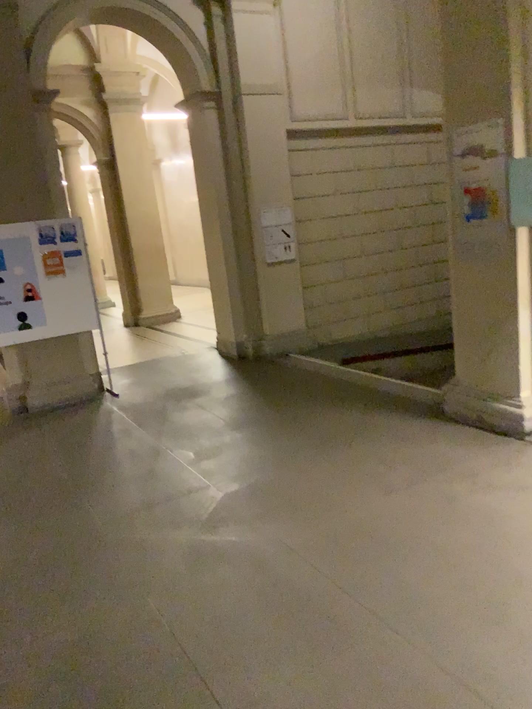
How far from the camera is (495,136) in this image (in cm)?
374

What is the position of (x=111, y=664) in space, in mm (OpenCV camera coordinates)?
(-603, 1247, 2303)

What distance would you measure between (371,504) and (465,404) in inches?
58.5

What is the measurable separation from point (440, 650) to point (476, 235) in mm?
2787

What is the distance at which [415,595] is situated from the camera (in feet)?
8.18

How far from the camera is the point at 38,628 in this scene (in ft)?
8.50

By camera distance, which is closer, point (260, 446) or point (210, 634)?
point (210, 634)

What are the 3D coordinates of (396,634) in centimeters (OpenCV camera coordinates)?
(51, 111, 228)

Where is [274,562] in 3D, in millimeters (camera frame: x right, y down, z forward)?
(47, 1054, 2871)

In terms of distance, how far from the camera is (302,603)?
2.53 m

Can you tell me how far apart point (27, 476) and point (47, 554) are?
127 centimetres

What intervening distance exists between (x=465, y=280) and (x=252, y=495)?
7.11ft

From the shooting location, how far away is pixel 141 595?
274cm

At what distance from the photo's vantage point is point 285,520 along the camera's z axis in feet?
10.7

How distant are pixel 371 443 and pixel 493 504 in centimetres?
116

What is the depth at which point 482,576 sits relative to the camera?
2.58m

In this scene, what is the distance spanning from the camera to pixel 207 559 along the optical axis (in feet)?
9.76

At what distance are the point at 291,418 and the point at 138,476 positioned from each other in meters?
1.40

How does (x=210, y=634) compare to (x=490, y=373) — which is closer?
(x=210, y=634)

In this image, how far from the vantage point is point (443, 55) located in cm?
400
